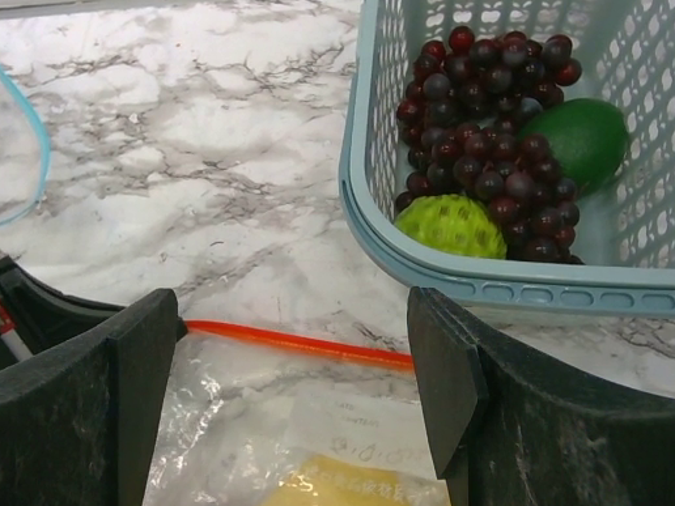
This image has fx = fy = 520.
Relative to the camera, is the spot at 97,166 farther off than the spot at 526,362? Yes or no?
Yes.
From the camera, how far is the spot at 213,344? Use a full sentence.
Seen from the camera, the spot at 213,344 lies at a depth of 0.393 m.
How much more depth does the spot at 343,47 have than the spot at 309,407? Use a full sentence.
Along the depth axis, the spot at 343,47 lies beyond the spot at 309,407 by 0.122 m.
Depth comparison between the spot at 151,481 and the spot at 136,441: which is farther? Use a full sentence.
For the spot at 151,481 versus the spot at 136,441, the deeper object is the spot at 151,481.
